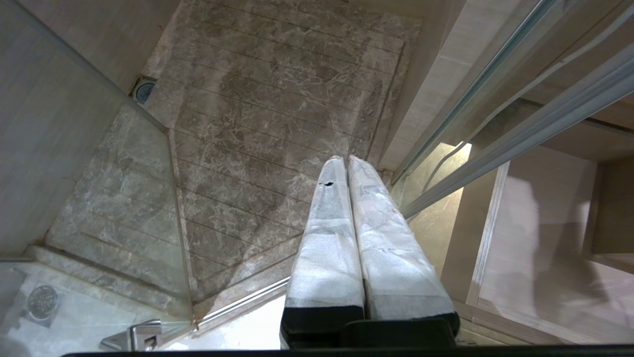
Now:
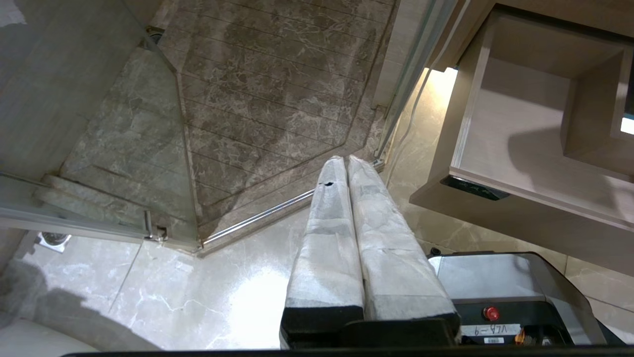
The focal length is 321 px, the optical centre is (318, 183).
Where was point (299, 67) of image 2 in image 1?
[300, 123]
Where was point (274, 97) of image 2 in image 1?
[273, 157]
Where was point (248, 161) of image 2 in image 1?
[246, 230]
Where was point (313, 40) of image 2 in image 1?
[315, 93]
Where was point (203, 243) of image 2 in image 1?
[198, 324]
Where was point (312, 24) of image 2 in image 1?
[314, 74]
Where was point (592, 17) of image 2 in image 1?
[626, 125]
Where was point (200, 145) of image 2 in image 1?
[194, 211]
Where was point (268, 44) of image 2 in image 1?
[267, 97]
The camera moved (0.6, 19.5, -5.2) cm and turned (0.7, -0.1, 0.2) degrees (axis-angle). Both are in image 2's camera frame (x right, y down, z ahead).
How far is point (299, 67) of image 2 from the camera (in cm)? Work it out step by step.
Same point in image 1: (300, 123)
Lens distortion: small
Corrected for the turn = (300, 123) rotated by (-0.7, 0.1, -0.2) degrees = (300, 127)
Parallax in y = 127 − 67 = 60 px
Pixels from centre = 127 − 183 = -56 px
Depth = (focal length × move down − pixels from centre × move ahead) / parallax = (321 × 19.5 − (-56) × (-5.2)) / 60 = (6259.5 − 291.2) / 60 = 5968.3 / 60 = 99.5 cm
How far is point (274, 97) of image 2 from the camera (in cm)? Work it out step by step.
Same point in image 1: (273, 157)
Lens distortion: small
Corrected for the turn = (273, 157) rotated by (-0.7, 0.1, -0.2) degrees = (274, 161)
Parallax in y = 161 − 97 = 64 px
Pixels from centre = 161 − 183 = -22 px
Depth = (focal length × move down − pixels from centre × move ahead) / parallax = (321 × 19.5 − (-22) × (-5.2)) / 64 = (6259.5 − 114.4) / 64 = 6145.1 / 64 = 96.0 cm
